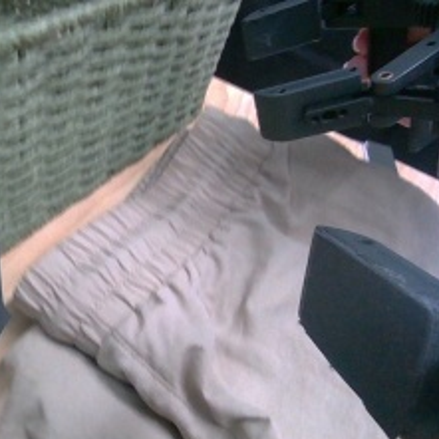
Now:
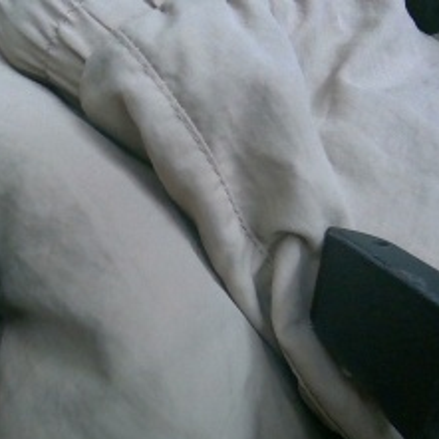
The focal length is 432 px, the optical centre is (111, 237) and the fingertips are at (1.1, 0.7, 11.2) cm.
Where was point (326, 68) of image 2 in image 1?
[239, 295]
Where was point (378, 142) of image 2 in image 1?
[273, 351]
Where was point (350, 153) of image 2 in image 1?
[259, 360]
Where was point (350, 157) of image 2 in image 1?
[259, 363]
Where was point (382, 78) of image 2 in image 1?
[276, 292]
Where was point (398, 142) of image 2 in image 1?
[285, 350]
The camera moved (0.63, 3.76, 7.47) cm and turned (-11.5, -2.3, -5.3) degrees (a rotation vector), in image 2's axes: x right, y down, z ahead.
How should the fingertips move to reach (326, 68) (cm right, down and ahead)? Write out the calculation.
Same point in image 1: (239, 295)
Lens distortion: small
Without the rotation = (239, 295) rotated by (11.5, 2.3, 5.3) degrees = (255, 221)
Disparity in y = 221 - 68 = 153 px
Pixels from centre = 221 - 237 = -16 px
Depth = (focal length × move down - pixels from centre × move ahead) / disparity = (432 × 3.76 - (-16) × 7.47) / 153 = (1624.32 - (-119.52)) / 153 = 1743.84 / 153 = 11.4 cm
Right of the camera = (x - centre x) × depth / focal length = (326 - 111) × 11.4 / 432 = 5.7 cm
Down from the camera = (y - centre y) × depth / focal length = (68 - 237) × 11.4 / 432 = -4.5 cm
From the fingertips = (right, down, depth) - fingertips = (5.7, -4.5, 11.4) - (1.1, 0.7, 11.2) = (4.6, -5.2, 0.2) cm
Between the fingers? no
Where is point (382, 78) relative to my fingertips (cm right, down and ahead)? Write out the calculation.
Same point in image 1: (276, 292)
Lens distortion: small
Without the rotation = (276, 292) rotated by (11.5, 2.3, 5.3) degrees = (293, 221)
Disparity in y = 221 - 78 = 143 px
Pixels from centre = 221 - 237 = -16 px
Depth = (focal length × move down - pixels from centre × move ahead) / disparity = (432 × 3.76 - (-16) × 7.47) / 143 = (1624.32 - (-119.52)) / 143 = 1743.84 / 143 = 12.2 cm
Right of the camera ≈ 7.8 cm
Down from the camera ≈ -4.6 cm
From the fingertips = (right, down, depth) - fingertips = (7.8, -4.6, 12.2) - (1.1, 0.7, 11.2) = (6.7, -5.3, 1.0) cm
Between the fingers? no
